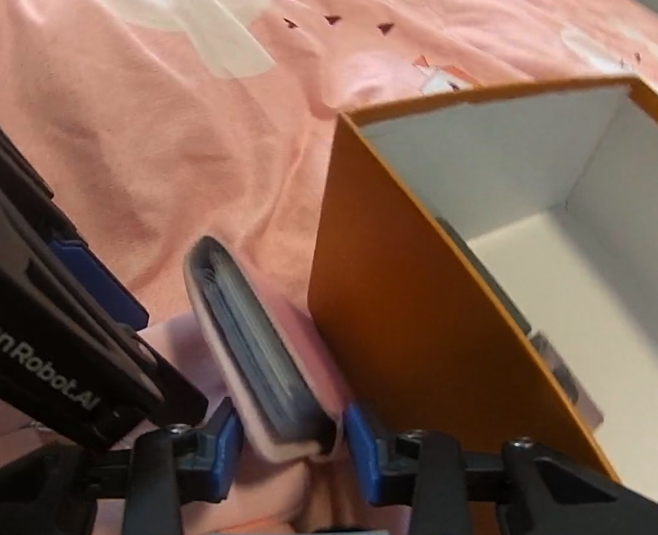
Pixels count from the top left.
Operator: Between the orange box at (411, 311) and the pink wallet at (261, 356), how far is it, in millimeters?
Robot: approximately 54 mm
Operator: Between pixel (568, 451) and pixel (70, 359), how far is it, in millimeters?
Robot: approximately 113 mm
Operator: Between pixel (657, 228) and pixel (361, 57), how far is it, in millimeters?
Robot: approximately 235 mm
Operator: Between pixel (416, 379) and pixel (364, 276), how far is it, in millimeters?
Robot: approximately 41 mm
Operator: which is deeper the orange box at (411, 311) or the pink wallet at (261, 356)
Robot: the orange box
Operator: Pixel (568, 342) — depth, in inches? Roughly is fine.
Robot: approximately 10 in
